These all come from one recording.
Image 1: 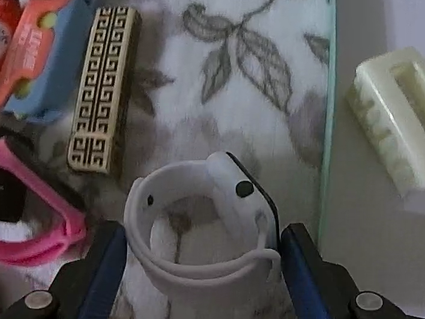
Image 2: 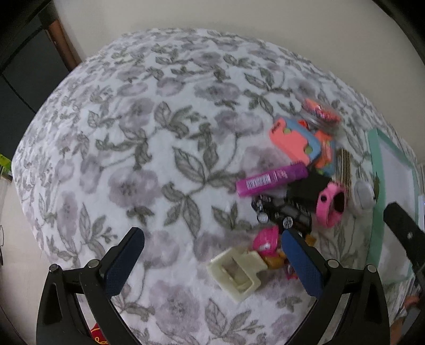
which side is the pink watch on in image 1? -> left
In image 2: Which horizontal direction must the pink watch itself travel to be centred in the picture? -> left
